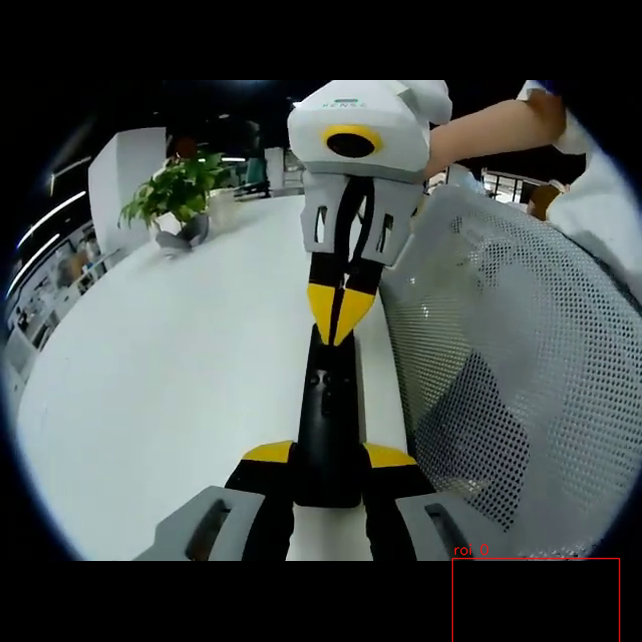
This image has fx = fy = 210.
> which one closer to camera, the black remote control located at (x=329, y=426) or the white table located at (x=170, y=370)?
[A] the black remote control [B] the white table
A
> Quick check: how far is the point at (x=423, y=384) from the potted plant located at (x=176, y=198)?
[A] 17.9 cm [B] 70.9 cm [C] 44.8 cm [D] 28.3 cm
B
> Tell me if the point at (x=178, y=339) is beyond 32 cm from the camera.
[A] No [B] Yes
A
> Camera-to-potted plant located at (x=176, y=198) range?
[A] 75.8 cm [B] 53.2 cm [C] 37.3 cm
C
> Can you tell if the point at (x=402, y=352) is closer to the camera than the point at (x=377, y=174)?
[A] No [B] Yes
A
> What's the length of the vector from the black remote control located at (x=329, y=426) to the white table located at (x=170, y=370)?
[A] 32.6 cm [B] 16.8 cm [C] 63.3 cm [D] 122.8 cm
B
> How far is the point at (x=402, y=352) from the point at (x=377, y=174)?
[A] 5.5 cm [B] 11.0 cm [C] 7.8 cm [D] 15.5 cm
D
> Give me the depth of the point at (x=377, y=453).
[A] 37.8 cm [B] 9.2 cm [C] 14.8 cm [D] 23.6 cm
B
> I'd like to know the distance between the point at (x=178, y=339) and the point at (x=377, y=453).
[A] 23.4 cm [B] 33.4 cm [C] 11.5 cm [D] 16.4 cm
A
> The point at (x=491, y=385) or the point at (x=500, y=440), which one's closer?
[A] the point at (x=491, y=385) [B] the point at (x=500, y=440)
B
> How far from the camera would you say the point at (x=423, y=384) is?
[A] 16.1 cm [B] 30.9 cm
A
